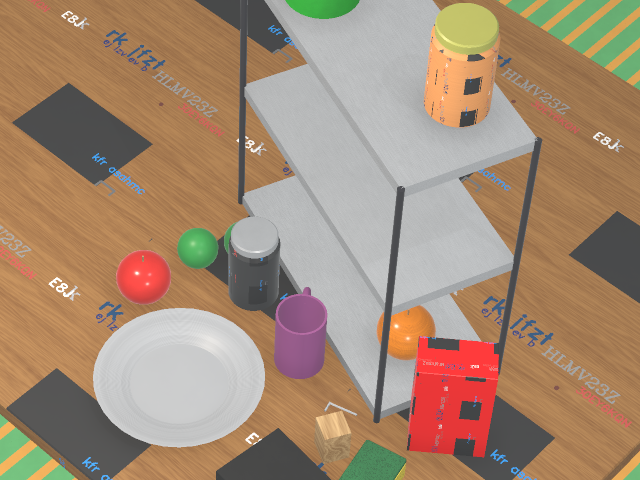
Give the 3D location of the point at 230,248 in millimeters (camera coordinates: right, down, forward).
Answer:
(-119, 11, 2708)

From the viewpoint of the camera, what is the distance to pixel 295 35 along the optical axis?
247.2 centimetres

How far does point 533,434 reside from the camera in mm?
2668

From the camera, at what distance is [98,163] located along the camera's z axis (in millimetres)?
2941

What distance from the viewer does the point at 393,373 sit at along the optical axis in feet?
8.86

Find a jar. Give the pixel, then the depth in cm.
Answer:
[462,65], 229.8 cm

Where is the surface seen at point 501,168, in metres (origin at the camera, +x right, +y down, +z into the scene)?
(0.264, -0.104, 2.966)

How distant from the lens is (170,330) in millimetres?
2740

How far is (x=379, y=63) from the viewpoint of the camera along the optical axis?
8.026 ft

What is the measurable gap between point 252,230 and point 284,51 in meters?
0.48

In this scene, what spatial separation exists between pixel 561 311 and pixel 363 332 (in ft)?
0.92

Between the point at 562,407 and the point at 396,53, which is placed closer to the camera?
the point at 396,53

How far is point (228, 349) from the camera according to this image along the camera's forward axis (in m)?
2.72

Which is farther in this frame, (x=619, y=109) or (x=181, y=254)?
(x=619, y=109)

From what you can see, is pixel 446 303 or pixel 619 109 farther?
pixel 619 109

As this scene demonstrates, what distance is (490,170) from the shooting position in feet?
9.72

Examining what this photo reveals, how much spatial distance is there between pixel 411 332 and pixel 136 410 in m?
0.37

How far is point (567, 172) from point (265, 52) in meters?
0.50
